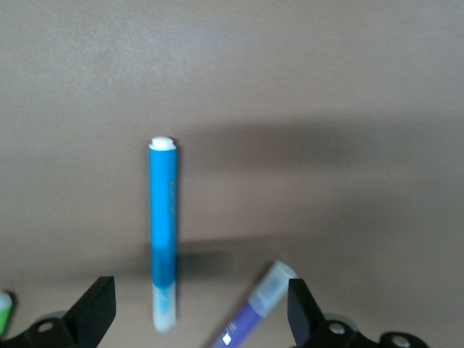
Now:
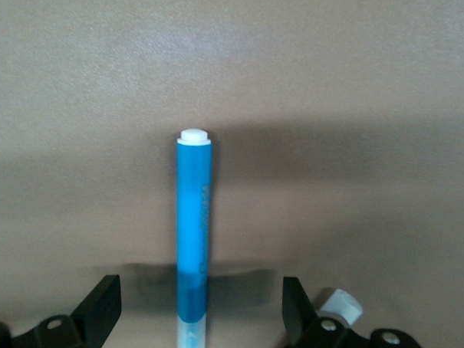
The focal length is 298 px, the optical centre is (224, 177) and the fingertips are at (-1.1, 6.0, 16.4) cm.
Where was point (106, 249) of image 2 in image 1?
[95, 231]
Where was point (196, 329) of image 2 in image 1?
[167, 293]
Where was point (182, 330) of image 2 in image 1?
[156, 295]
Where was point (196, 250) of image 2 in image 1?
[166, 232]
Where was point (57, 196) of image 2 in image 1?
[55, 189]
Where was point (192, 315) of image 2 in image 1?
[163, 282]
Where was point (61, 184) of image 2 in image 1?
[58, 179]
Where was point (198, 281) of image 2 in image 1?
[168, 257]
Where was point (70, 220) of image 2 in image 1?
[65, 208]
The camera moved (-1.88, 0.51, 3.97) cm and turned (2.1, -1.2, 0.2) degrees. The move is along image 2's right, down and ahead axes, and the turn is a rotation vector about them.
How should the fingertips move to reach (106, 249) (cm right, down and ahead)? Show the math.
Match in image 1: (95, 231)
Lens distortion: small
Without the rotation = (95, 231) rotated by (-2.1, 1.2, -0.2) degrees = (102, 242)
Parallax in y = 242 − 249 = -7 px, too small to triangulate
Estimated depth ≈ 15.9 cm
Right of the camera = (x − centre x) × depth ÷ focal length = (106 − 224) × 15.9 ÷ 298 = -6.3 cm
Down from the camera = (y − centre y) × depth ÷ focal length = (249 − 177) × 15.9 ÷ 298 = 3.8 cm
Offset = (right, down, depth) − fingertips = (-6.3, 3.8, 15.9) − (-1.1, 6.0, 16.4) = (-5.2, -2.2, -0.5) cm
Would the fingertips close on that exact spot? no
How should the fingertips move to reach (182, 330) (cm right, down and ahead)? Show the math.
Match in image 1: (156, 295)
Lens distortion: small
Without the rotation = (156, 295) rotated by (-2.1, 1.2, -0.2) degrees = (162, 307)
Parallax in y = 307 − 330 = -23 px
Pixels from centre = 307 − 177 = 130 px
Depth = (focal length × move down − pixels from centre × move ahead) ÷ parallax = (298 × 0.51 − 130 × 3.97) ÷ (-23) = (151.98 − 516.1) ÷ (-23) = -364.12 ÷ (-23) = 15.8 cm
Right of the camera = (x − centre x) × depth ÷ focal length = (182 − 224) × 15.8 ÷ 298 = -2.2 cm
Down from the camera = (y − centre y) × depth ÷ focal length = (330 − 177) × 15.8 ÷ 298 = 8.1 cm
Offset = (right, down, depth) − fingertips = (-2.2, 8.1, 15.8) − (-1.1, 6.0, 16.4) = (-1.1, 2.1, -0.6) cm
Would the fingertips close on that exact spot? no
